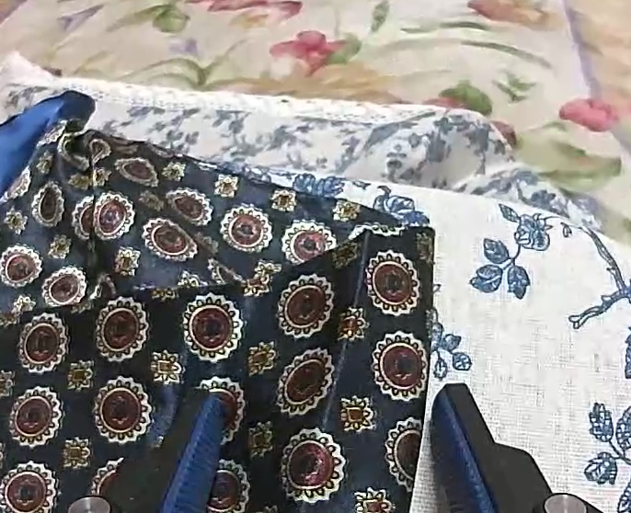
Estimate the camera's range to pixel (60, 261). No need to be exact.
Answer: The camera is 15cm from pixel (60, 261).
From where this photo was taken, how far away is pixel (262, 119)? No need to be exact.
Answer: Roughly 60cm.
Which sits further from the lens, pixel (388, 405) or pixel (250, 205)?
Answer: Pixel (250, 205) is farther.
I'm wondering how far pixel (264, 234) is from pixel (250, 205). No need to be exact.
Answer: 1cm
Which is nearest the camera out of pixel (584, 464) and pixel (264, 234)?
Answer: Pixel (584, 464), I think.
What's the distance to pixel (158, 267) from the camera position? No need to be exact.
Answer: Roughly 14cm from the viewpoint.
